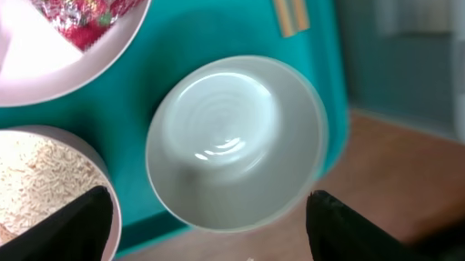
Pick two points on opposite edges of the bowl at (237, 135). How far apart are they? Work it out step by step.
Real size ≈ 12.2 cm
Edge pixels: (237, 56), (237, 231)
Size in the image = 231 − 56 = 175 px
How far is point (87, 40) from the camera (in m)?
0.18
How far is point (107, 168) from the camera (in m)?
0.22
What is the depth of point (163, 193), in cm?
18.8
